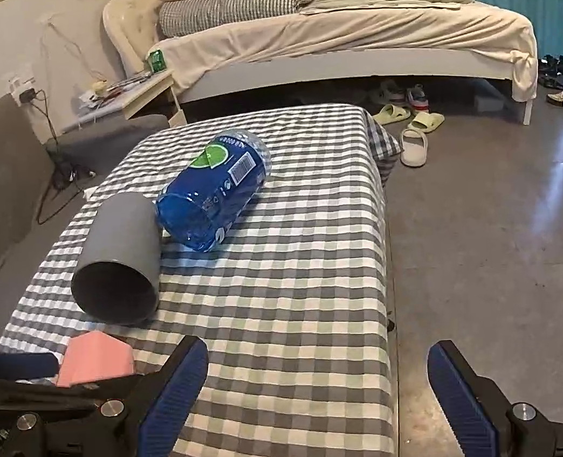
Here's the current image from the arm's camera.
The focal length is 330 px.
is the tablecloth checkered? Yes, it's checkered
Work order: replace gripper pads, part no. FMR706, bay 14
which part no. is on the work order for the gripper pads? FMR706
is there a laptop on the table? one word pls No
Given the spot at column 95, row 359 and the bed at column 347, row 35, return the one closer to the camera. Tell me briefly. Should be the spot at column 95, row 359.
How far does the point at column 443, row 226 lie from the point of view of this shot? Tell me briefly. It's 94.8 cm away.
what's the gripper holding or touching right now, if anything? Nothing is between the gripper's open jaws.
